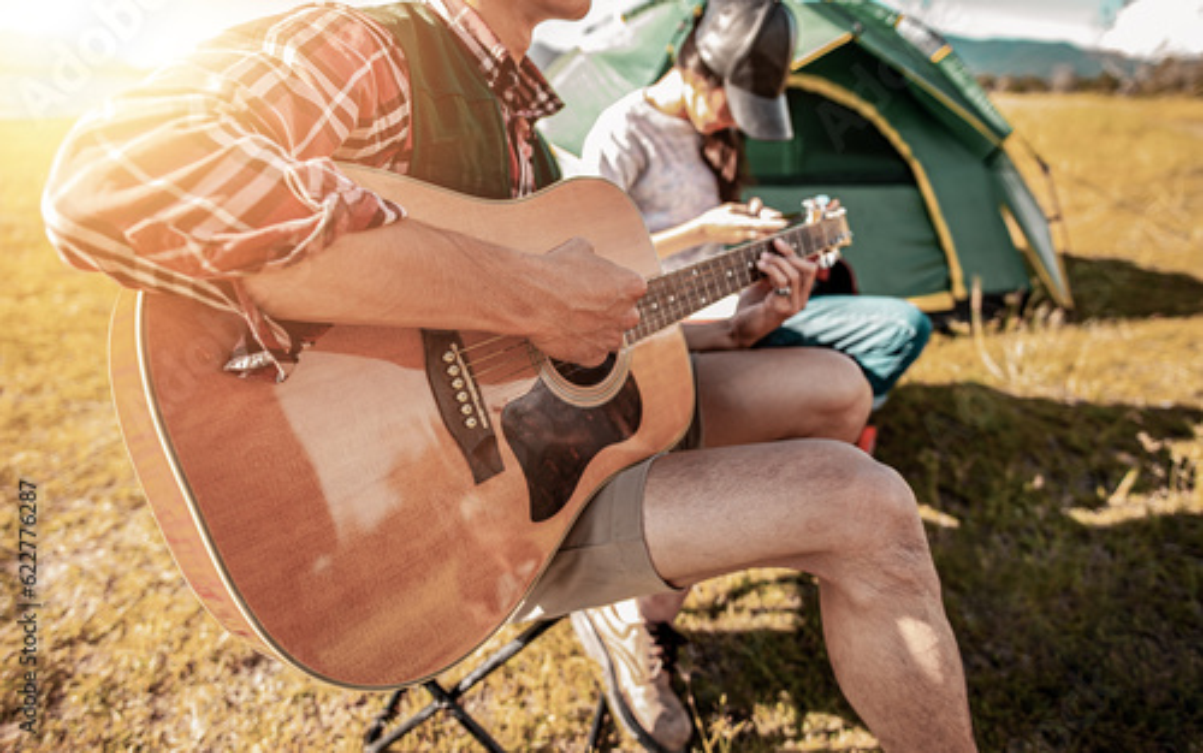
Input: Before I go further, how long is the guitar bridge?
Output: 18.8 cm
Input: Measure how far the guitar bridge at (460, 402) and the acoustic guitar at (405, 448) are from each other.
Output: 8.9 cm
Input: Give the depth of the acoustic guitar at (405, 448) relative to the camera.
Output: 82.9 cm
